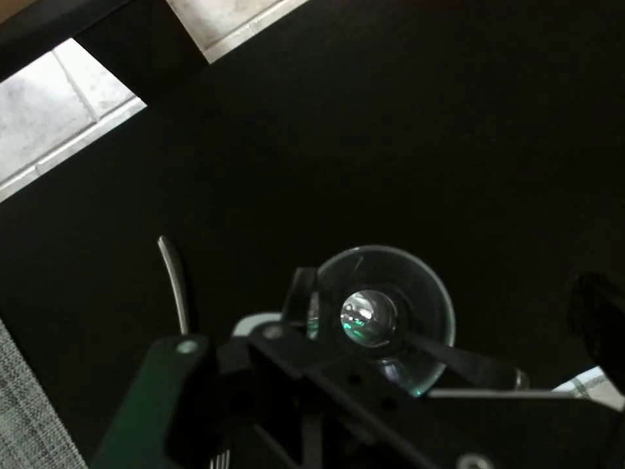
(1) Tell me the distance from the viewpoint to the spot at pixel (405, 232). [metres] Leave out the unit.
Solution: 0.318
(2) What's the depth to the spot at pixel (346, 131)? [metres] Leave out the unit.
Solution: 0.335
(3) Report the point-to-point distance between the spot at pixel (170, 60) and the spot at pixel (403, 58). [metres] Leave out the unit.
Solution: 0.352
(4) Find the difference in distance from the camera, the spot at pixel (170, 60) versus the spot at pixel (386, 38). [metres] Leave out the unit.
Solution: 0.246
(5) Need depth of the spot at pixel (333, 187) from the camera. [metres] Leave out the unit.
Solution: 0.330
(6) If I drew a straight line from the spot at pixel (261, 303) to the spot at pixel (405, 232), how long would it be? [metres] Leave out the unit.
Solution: 0.108
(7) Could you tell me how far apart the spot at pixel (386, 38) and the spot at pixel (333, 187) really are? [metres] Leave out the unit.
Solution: 0.117
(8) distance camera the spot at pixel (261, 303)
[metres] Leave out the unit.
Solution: 0.324
